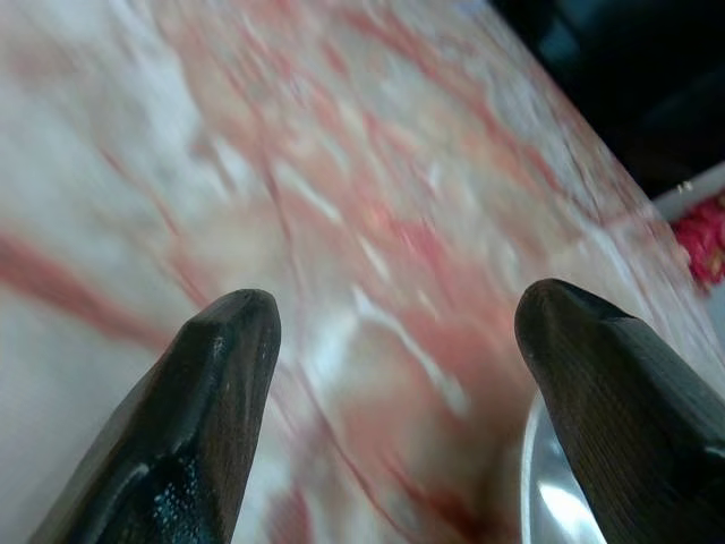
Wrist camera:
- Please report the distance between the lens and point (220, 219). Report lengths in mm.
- 159 mm
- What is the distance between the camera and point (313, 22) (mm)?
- 276 mm
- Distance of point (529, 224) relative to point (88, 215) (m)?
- 0.305 m
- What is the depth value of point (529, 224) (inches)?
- 13.9 in
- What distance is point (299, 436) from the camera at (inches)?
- 5.4 in
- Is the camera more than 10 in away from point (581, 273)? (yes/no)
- Yes
